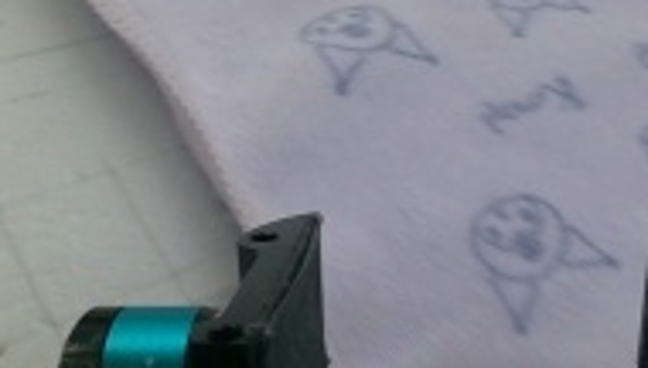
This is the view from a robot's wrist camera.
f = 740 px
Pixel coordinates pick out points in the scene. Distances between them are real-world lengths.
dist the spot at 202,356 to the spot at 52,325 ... 5.6 centimeters.
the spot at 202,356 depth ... 6.9 centimeters.
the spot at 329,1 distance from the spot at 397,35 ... 1.7 centimeters.
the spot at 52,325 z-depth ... 11.7 centimeters.
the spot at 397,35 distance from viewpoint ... 16.8 centimeters.
